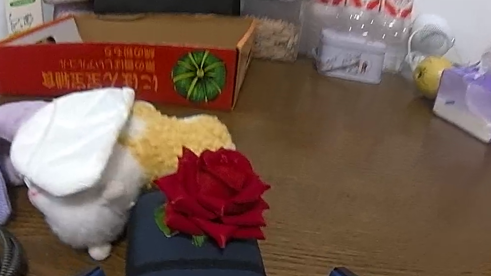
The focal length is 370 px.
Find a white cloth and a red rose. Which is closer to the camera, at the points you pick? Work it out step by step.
White cloth: pixel (62, 147), depth ≈ 19.5 cm
Red rose: pixel (213, 192), depth ≈ 17.2 cm
Compare the depths: 17.2 < 19.5
Closer to the camera: red rose
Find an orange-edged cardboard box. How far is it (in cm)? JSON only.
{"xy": [194, 60], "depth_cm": 36.1}
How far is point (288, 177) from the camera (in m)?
0.29
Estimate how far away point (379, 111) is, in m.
0.43
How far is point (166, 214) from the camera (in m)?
0.18
